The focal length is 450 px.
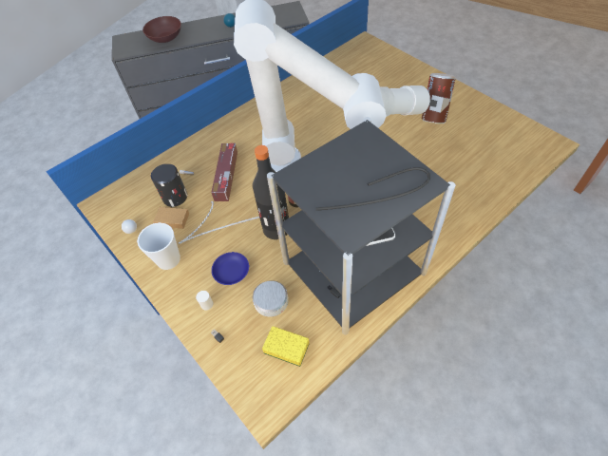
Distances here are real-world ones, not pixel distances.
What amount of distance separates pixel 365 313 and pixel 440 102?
21.71 inches

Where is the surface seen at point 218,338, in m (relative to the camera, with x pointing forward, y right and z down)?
(1.048, -0.198, 0.258)

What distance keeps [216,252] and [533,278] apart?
1.449 m

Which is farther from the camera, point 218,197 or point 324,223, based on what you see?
point 218,197

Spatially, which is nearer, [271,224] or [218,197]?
[271,224]

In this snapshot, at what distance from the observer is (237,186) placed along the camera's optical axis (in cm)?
133.2

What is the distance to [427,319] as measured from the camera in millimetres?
1872

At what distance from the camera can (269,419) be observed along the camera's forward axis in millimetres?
951

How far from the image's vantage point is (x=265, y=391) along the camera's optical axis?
984 mm

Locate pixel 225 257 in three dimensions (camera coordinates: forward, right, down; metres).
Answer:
(1.177, -0.206, 0.078)

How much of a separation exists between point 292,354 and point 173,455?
951 mm

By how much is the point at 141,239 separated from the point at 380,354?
1.093 metres

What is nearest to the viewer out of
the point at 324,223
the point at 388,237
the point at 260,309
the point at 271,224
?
the point at 324,223

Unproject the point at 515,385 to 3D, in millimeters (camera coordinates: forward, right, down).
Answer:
(1700, 800, 595)

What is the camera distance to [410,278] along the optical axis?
3.650 ft

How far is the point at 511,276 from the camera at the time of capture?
6.435 feet

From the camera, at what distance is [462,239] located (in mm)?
1177

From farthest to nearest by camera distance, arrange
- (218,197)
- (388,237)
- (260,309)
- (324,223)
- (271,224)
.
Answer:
(218,197), (271,224), (260,309), (388,237), (324,223)

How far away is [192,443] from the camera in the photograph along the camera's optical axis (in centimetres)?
165.4

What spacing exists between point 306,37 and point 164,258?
929 mm

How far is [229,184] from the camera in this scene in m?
1.307

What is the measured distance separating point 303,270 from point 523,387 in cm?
111.1

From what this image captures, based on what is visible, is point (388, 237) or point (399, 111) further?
point (399, 111)
